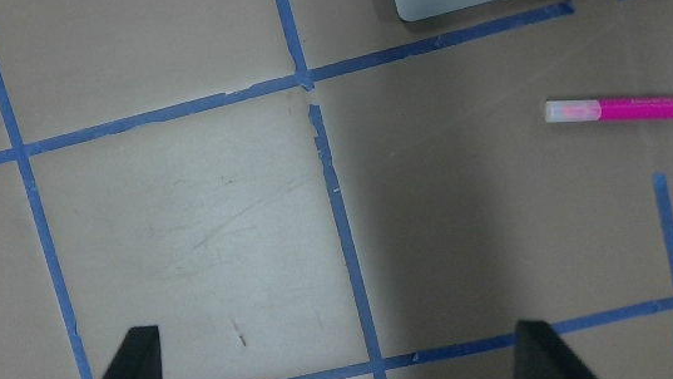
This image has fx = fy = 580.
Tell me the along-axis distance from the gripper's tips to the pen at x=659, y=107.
0.267 m.
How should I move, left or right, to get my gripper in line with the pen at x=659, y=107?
Right.
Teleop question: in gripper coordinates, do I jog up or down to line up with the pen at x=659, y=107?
Up.
